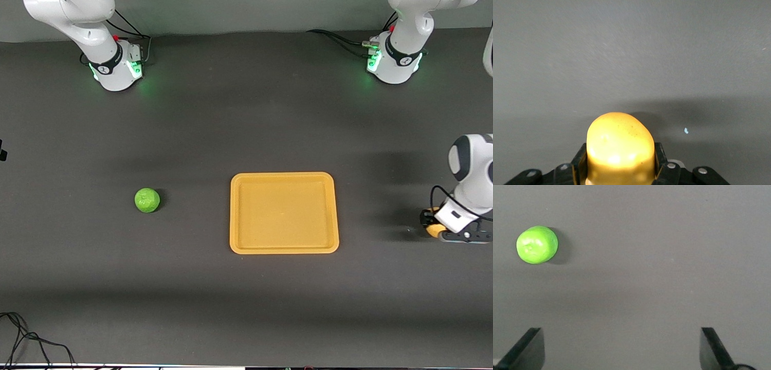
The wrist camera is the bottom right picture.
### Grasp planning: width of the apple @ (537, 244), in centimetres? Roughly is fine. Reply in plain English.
To fit around the apple @ (537, 244), the fingers should spread 8 centimetres.

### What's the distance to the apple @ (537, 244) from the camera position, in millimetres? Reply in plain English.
The apple @ (537, 244) appears at a camera distance of 515 millimetres.

